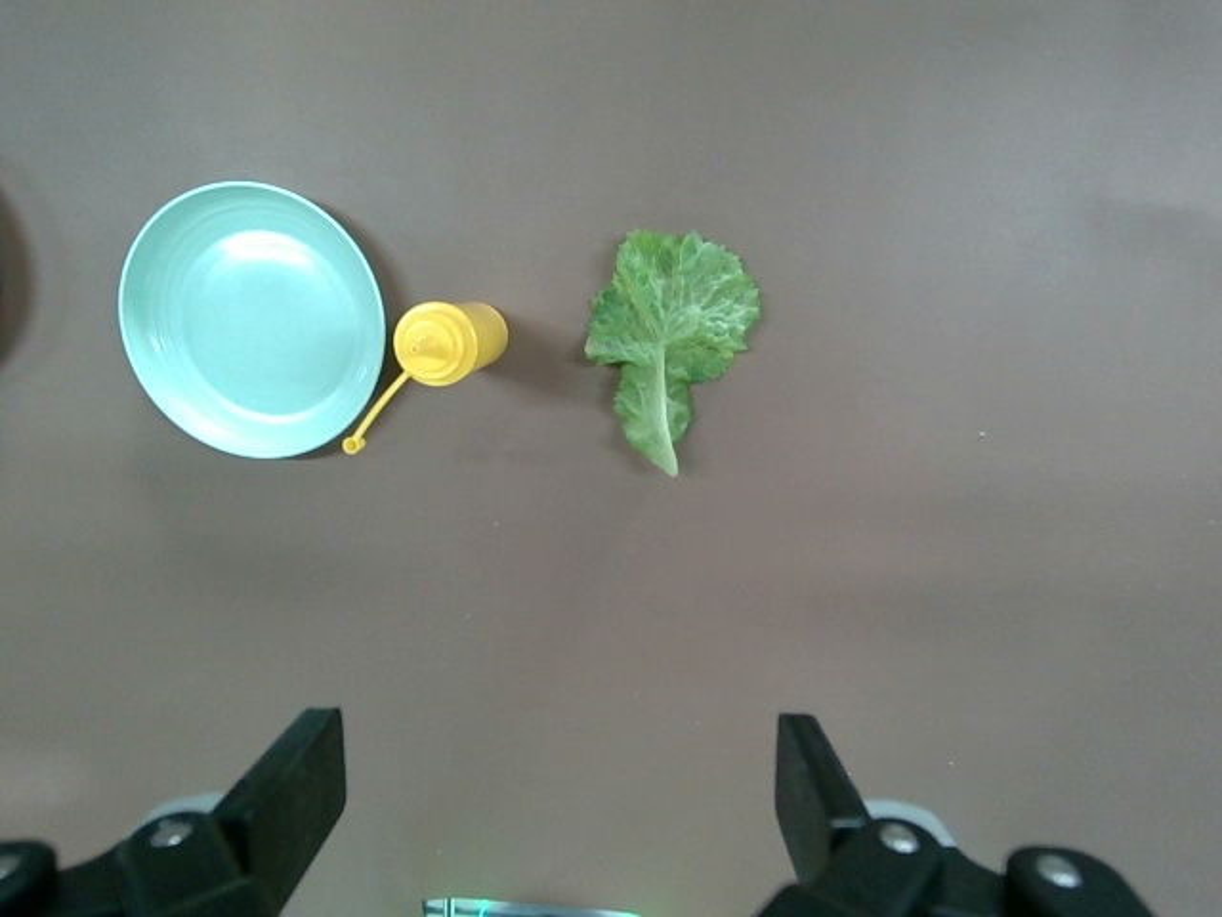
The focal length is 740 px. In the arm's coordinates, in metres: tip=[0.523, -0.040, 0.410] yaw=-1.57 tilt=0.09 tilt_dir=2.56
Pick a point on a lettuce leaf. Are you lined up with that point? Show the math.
Lettuce leaf: pixel (669, 335)
Spot straight below the gripper: (622, 438)
Error right in the picture ~ 0.036 m
Error up in the picture ~ 0.079 m
Picture right, in the arm's axes = (cos(yaw), sin(yaw)) = (cos(-1.57), sin(-1.57)) = (0.001, -1.000)
Picture up, in the arm's axes = (-sin(yaw), cos(yaw)) = (1.000, 0.001)
Move = error right * picture right + error up * picture up = 0.036 * (0.001, -1.000) + 0.079 * (1.000, 0.001) = (0.079, -0.036) m
Target = tip + move = (0.523, -0.040) + (0.079, -0.036) = (0.602, -0.076) m
Length of the move = sqrt(0.079**2 + (-0.036)**2) = 0.087 m
Lined up (within 0.02 m)? 0.087 >= 0.02, so no
